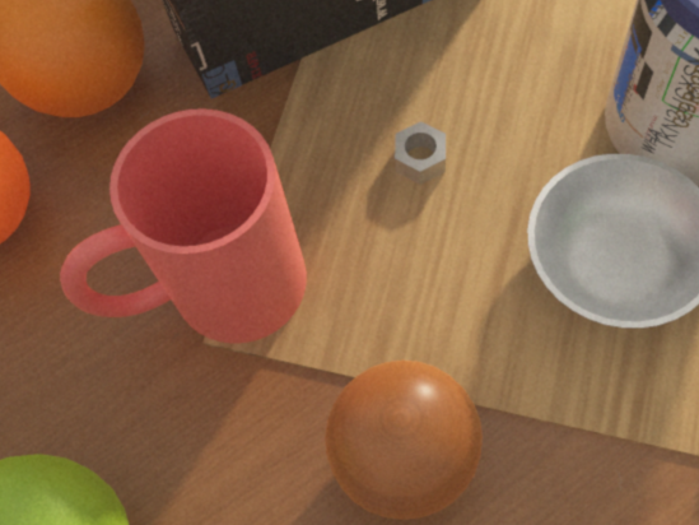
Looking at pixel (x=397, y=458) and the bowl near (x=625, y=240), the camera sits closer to pixel (x=397, y=458).
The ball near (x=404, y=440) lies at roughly 0.357 m from the camera.
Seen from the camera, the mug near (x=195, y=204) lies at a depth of 0.444 m.
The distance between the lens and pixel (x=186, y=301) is 0.408 m.
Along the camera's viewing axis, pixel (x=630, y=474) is 0.408 m out.
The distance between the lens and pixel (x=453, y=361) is 0.435 m.
